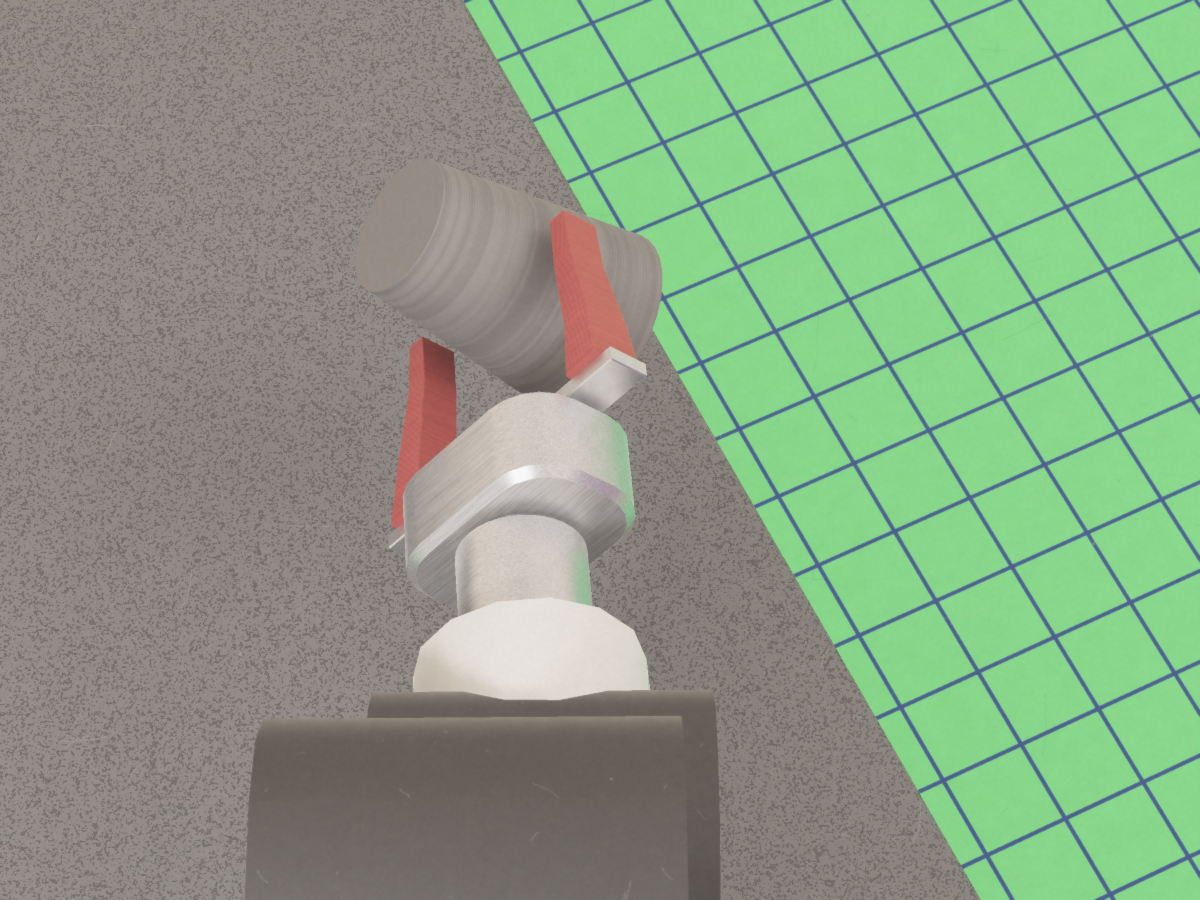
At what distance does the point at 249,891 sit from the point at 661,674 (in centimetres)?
48.3

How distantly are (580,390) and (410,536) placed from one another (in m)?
0.076

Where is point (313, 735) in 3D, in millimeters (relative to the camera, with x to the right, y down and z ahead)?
(-71, 71, 886)

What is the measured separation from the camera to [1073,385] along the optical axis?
2.131 m

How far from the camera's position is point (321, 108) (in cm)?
144.3

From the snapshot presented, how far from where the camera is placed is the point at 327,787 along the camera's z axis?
0.866 m

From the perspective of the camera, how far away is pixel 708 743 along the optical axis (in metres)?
1.072

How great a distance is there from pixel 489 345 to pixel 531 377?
22 mm

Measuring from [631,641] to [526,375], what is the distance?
15.5 cm

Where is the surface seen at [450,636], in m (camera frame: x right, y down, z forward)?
(-0.047, 0.059, 1.123)

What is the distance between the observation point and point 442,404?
1261 mm

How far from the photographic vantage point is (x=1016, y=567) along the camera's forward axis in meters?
2.072

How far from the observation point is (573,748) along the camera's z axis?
878 mm

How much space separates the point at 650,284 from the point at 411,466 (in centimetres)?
10.7

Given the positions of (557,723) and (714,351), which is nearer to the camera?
(557,723)

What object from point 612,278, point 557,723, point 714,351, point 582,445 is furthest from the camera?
point 714,351

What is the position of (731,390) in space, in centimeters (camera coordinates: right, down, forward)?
(7.9, -3.6, 212.9)

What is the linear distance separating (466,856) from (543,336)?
1.346 ft

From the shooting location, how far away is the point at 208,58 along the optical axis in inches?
57.27

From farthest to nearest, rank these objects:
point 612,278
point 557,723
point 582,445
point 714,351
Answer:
1. point 714,351
2. point 612,278
3. point 582,445
4. point 557,723

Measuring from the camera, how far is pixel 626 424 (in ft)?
4.505

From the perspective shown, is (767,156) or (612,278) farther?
(767,156)
